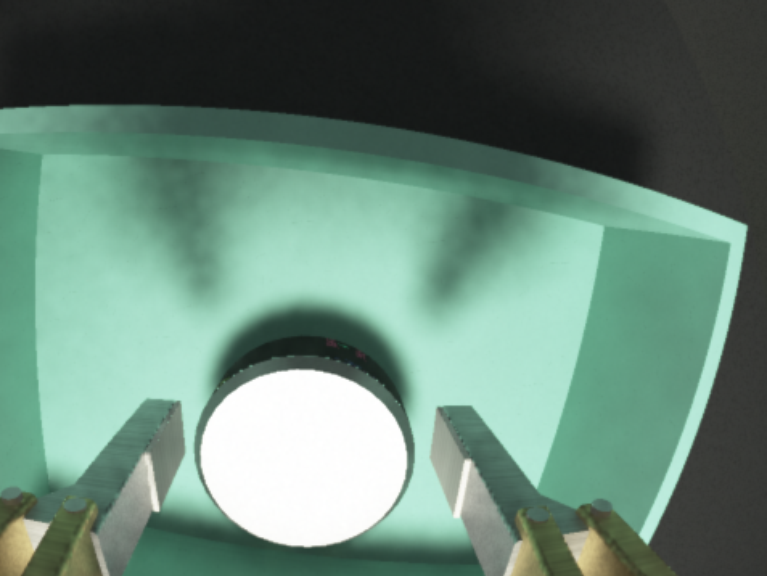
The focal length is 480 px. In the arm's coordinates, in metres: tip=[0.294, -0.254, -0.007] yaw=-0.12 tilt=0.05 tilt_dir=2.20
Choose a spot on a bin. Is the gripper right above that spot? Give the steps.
Bin: pixel (262, 258)
Spot straight below the gripper: (312, 391)
Gap right in the image ≈ -0.021 m
Gap up in the image ≈ 0.042 m
Image right, in the arm's axes = (cos(yaw), sin(yaw)) = (cos(-0.12), sin(-0.12)) = (0.993, -0.120)
Image up, in the arm's axes = (-sin(yaw), cos(yaw)) = (0.120, 0.993)
Move = gap right * image right + gap up * image up = -0.021 * (0.993, -0.120) + 0.042 * (0.120, 0.993) = (-0.016, 0.044) m
Goal = tip + move = (0.294, -0.254) + (-0.016, 0.044) = (0.278, -0.210) m
Length of the move = sqrt((-0.016)^2 + 0.044^2) = 0.047 m
Lined up (within 0.02 m)? 0.047 >= 0.02, so no
